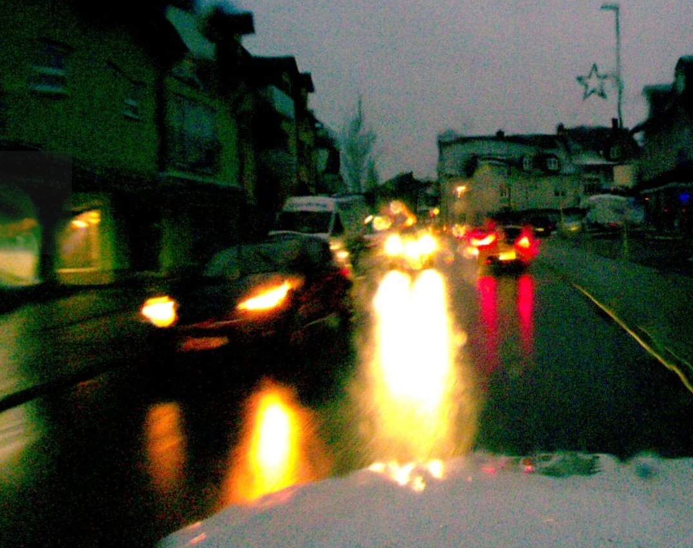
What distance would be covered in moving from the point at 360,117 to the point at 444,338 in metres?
25.8

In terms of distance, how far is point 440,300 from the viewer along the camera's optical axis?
1252 centimetres

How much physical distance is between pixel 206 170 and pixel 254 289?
1558cm

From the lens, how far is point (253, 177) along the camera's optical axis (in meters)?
29.6

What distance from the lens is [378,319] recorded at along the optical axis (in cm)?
1058

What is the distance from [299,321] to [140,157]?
1262cm

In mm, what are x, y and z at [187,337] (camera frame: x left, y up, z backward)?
(1636, -691, -8085)

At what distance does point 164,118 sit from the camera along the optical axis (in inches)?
806

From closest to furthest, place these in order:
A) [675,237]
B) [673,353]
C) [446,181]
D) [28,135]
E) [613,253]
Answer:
[673,353] → [28,135] → [613,253] → [675,237] → [446,181]

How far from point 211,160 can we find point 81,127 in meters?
6.65

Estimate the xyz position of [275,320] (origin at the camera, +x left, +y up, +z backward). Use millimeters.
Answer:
(728, -535, -8168)

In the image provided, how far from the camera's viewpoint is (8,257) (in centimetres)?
1565

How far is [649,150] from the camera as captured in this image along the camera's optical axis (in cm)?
3538

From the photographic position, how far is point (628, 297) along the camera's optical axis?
10.8 m

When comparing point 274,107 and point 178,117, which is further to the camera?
point 274,107

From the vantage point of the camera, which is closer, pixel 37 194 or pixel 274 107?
pixel 37 194

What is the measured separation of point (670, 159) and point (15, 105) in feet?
94.8

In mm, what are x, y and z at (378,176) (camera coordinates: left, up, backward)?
(-1805, 4841, -32645)

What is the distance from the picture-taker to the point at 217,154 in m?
23.7

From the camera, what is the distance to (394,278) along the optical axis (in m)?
24.1

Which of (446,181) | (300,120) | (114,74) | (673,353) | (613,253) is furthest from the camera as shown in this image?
(446,181)

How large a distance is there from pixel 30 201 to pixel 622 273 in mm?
13484

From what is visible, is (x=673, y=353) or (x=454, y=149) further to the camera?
(x=454, y=149)
